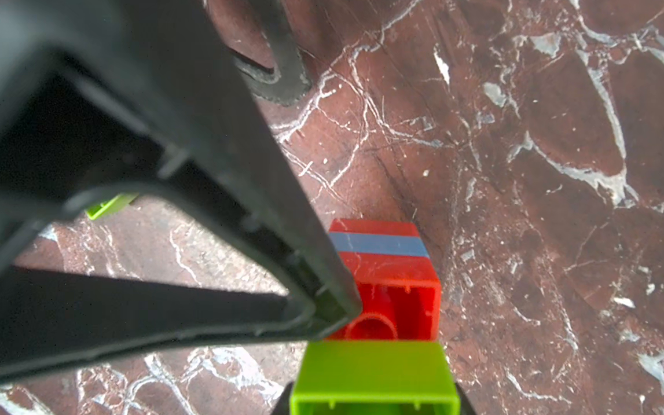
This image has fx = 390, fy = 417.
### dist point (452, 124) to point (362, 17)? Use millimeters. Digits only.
63

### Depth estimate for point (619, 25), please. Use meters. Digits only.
0.164

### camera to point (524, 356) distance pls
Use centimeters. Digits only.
19.8

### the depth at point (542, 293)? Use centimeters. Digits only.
19.1

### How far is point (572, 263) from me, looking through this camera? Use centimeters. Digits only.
18.7

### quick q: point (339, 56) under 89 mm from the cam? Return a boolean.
False

